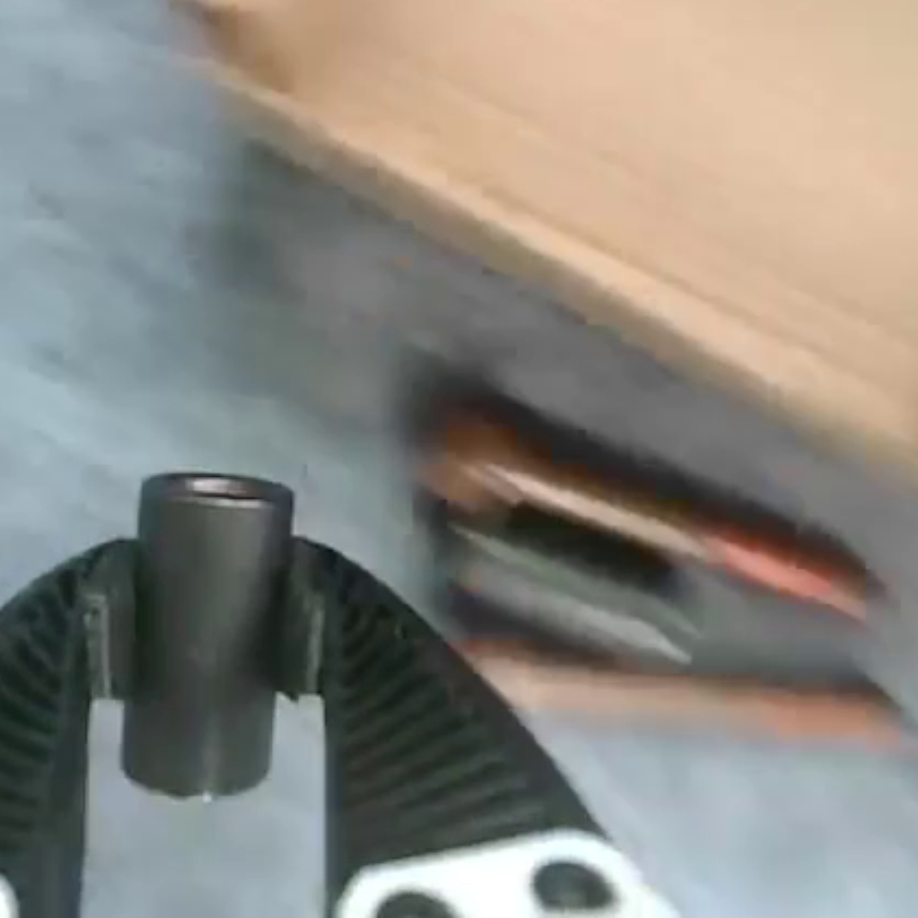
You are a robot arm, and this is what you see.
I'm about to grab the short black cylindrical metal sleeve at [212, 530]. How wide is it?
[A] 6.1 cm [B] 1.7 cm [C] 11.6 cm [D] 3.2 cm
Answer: B
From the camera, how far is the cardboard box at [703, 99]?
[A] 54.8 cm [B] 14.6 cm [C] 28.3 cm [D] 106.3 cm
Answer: B
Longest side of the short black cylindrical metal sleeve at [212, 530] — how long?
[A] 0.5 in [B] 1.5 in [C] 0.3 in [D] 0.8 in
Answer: B
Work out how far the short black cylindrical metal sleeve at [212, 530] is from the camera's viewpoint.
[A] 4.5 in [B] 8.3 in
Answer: A
